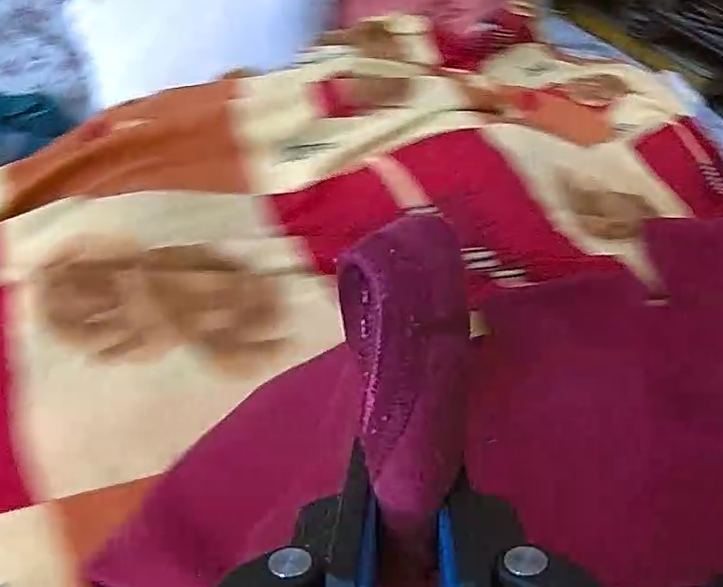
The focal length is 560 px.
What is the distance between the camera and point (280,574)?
That's 74 mm.

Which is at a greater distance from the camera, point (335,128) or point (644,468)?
Point (335,128) is further away.

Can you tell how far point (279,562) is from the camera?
It's 77 mm away.

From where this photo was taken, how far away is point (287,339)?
Roughly 386 mm from the viewpoint.

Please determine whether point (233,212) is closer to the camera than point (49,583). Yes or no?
No

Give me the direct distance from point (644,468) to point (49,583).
411 mm

